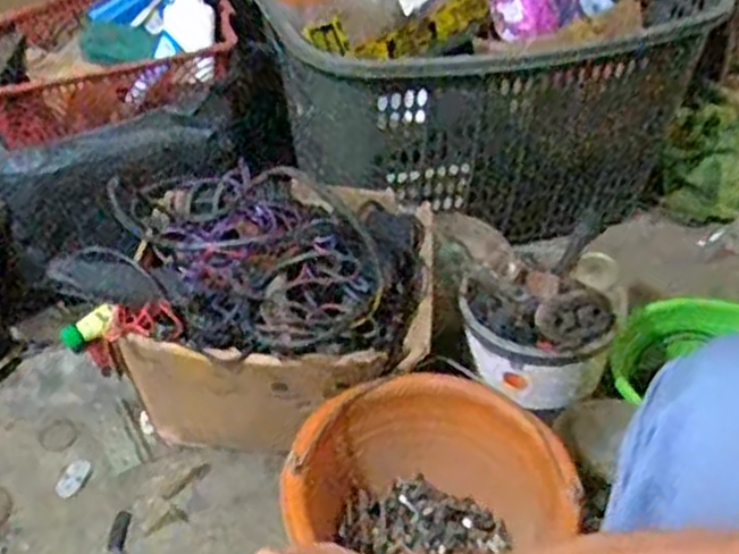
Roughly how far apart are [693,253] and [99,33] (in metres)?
0.87

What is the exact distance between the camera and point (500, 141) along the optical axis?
1.11 m

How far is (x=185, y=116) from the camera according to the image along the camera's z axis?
1.06 meters

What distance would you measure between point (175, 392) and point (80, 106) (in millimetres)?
386

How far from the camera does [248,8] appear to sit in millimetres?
1190

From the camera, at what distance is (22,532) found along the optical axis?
91.9cm

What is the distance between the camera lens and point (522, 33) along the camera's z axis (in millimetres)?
1117

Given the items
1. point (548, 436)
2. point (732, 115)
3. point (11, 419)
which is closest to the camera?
point (548, 436)

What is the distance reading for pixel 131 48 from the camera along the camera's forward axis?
1129 millimetres

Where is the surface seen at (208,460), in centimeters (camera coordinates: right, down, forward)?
(-18.0, 20.5, 98.6)

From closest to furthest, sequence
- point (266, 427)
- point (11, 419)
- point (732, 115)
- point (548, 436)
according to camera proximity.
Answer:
point (548, 436) < point (266, 427) < point (11, 419) < point (732, 115)

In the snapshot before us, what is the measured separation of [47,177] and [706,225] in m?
0.88

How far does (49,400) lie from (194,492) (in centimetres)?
24.6

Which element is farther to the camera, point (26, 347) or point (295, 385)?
point (26, 347)

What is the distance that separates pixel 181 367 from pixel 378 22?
0.48m

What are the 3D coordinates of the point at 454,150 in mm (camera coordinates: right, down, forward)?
(104, -156, 1120)

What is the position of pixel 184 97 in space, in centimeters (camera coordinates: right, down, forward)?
(-22.4, -21.7, 107.4)

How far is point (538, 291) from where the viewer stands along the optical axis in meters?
0.93

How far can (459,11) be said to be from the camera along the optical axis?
110.9 centimetres

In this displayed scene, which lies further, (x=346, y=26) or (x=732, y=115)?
(x=732, y=115)

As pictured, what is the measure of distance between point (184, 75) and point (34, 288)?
0.32 metres

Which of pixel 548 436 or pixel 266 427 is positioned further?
pixel 266 427

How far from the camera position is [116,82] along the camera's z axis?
1062 millimetres
